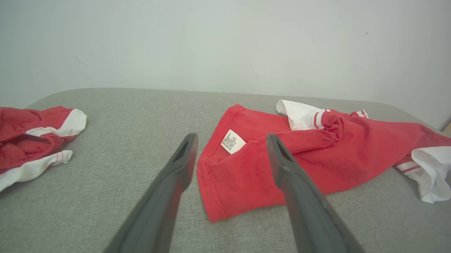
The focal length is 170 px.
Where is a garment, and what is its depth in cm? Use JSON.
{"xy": [36, 130], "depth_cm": 20.8}
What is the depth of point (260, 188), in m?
0.192
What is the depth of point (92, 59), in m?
0.531
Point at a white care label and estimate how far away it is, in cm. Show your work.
Pixel: (232, 142)
Opposite edges: (225, 149), (238, 135)
Size in pixels = √((238 − 225)² + (149 − 135)²) = 19 px
Physical size ≈ 2.6 cm
Depth = focal length × physical size / size in pixels = 170 × 2.6 / 19 = 23.3 cm
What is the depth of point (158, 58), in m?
0.560
